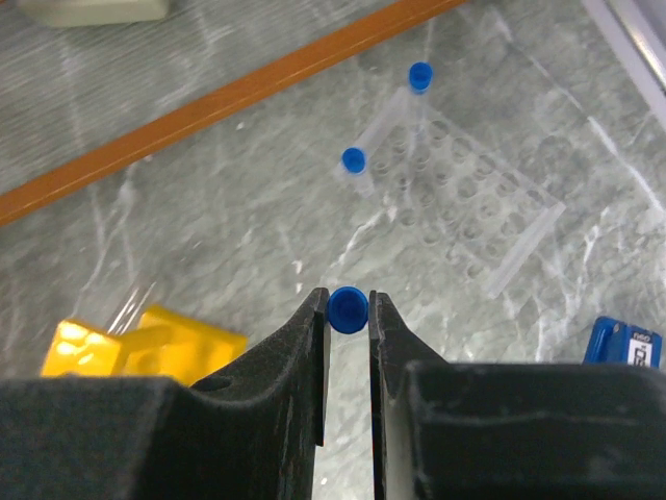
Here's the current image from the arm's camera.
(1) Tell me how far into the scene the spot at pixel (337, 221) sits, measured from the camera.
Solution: Roughly 330 millimetres.
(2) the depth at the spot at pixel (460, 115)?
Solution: I'd estimate 320 millimetres.
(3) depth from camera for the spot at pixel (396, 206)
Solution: I'd say 323 millimetres.
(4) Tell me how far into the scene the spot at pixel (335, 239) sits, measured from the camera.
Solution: The camera is 329 millimetres from the spot at pixel (335, 239).
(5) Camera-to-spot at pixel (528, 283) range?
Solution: The spot at pixel (528, 283) sits about 303 millimetres away.
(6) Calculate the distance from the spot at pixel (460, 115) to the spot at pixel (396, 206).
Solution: I get 81 millimetres.
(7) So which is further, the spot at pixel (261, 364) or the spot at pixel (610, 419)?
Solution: The spot at pixel (261, 364) sits farther back.
